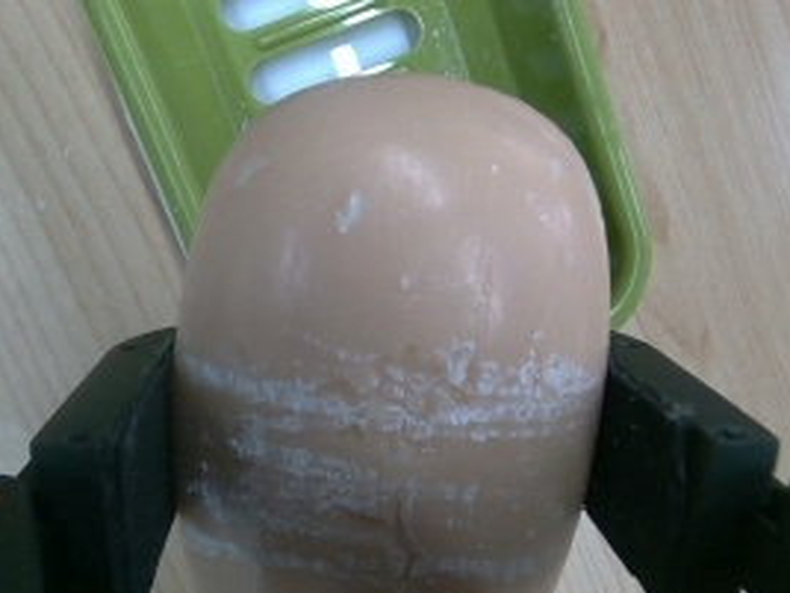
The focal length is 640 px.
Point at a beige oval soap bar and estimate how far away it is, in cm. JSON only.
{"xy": [393, 349], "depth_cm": 7.3}
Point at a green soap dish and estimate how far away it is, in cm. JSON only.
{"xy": [210, 57], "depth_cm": 15.2}
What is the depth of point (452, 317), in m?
0.07
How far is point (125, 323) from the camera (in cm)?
16.4
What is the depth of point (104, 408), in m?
0.07
